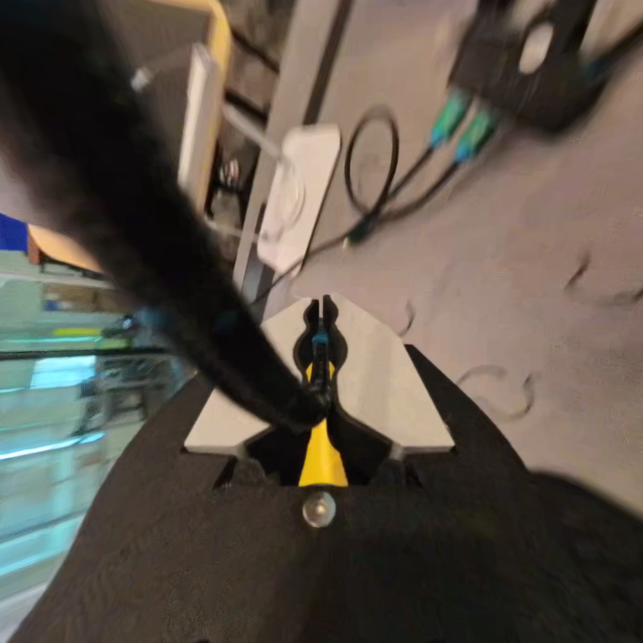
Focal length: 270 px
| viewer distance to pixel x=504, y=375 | 21.5 cm |
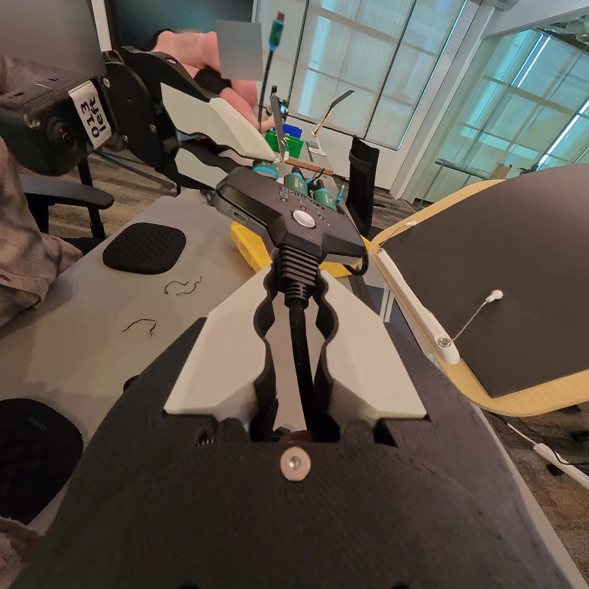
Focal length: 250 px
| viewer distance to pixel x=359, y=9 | 370.3 cm |
